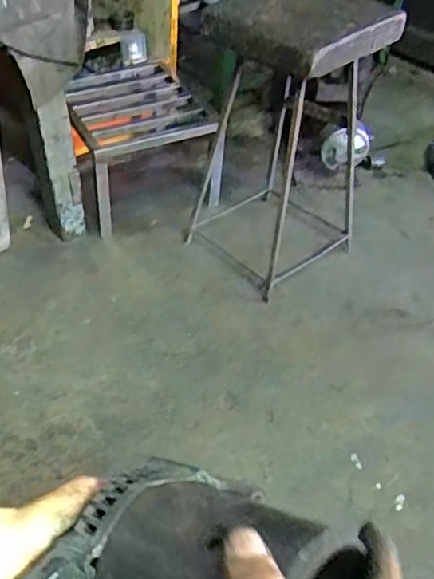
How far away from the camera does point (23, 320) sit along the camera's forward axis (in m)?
1.111

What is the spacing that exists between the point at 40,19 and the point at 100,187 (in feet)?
1.090

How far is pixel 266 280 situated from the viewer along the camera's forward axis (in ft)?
3.991

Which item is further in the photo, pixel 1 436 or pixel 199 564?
pixel 1 436

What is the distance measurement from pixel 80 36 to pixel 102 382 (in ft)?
1.957

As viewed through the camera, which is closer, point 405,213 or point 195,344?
point 195,344

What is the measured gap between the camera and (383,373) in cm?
110.0

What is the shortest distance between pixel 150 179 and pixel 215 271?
17.21 inches

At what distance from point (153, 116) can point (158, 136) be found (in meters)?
0.098

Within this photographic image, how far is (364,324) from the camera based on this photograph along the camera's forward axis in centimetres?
118.7

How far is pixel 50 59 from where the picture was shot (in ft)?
3.376

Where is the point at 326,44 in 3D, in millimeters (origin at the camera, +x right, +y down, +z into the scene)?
(159, -359, 929)

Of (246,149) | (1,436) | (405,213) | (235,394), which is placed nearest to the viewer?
(1,436)

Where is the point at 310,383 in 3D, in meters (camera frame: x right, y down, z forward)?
(0.166, 0.170, 1.057)

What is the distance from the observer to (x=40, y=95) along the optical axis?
3.441 feet

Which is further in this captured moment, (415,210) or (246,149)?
(246,149)

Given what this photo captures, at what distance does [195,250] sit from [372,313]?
39.0 centimetres

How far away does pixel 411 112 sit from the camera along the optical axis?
187.8 cm

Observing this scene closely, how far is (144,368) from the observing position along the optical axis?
3.384ft

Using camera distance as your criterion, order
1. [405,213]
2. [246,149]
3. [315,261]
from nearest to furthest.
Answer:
[315,261] → [405,213] → [246,149]

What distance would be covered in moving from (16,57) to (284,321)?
664mm

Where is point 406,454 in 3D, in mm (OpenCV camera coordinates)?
(309, 273, 968)

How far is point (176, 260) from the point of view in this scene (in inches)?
50.06
